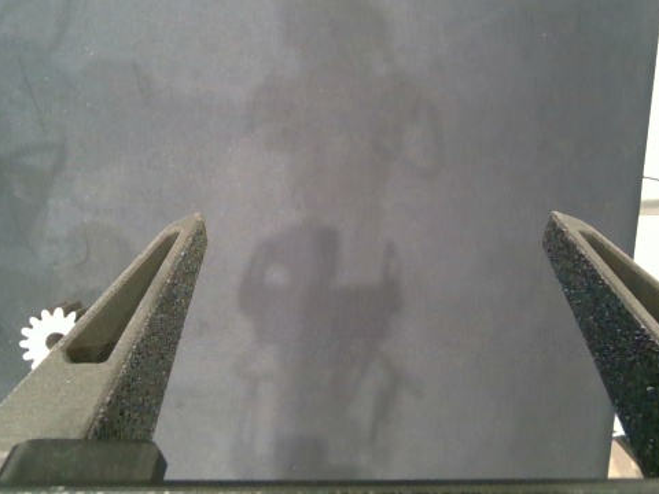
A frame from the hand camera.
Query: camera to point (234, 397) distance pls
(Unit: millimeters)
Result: Somewhere near 363 millimeters.
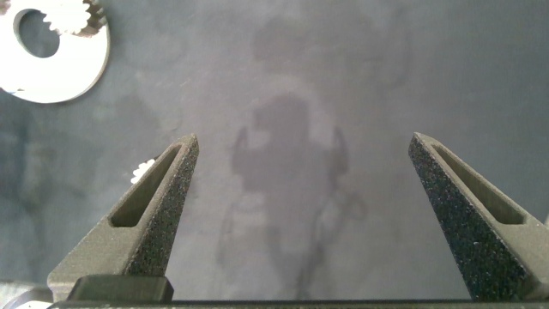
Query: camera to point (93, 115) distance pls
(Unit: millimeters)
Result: Somewhere near 312 millimeters.
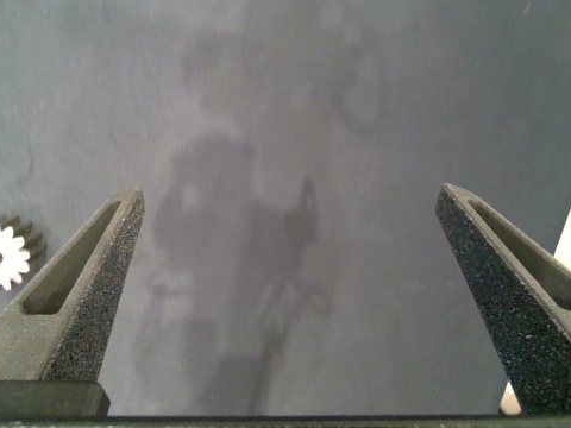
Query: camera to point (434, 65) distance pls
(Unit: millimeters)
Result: Somewhere near 321 millimeters.
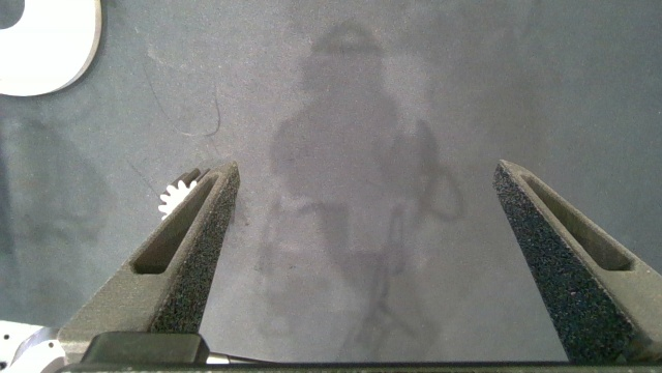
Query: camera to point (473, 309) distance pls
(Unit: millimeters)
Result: Somewhere near 324 millimeters.
